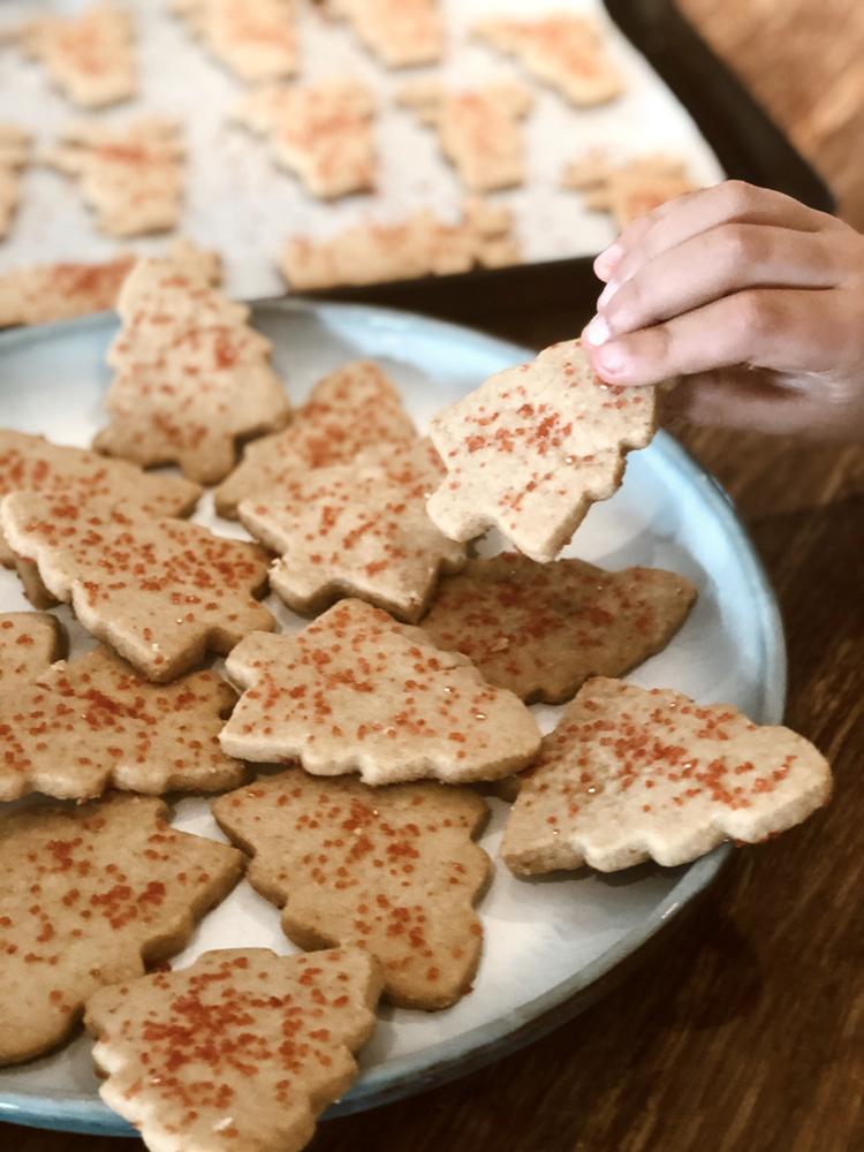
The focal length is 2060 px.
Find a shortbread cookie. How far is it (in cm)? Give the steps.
Location: (656, 781)
Edges: (515, 804), (824, 760)
Size in pixels = √((824 - 515)² + (804 - 760)²) = 312 px
Real size ≈ 6.8 cm
Distance = focal length × real size / size in pixels = 2060 × 6.8 / 312 = 44.9 cm
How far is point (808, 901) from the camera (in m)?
0.470
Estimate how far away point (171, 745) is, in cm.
47.1
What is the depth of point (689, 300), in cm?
47.6
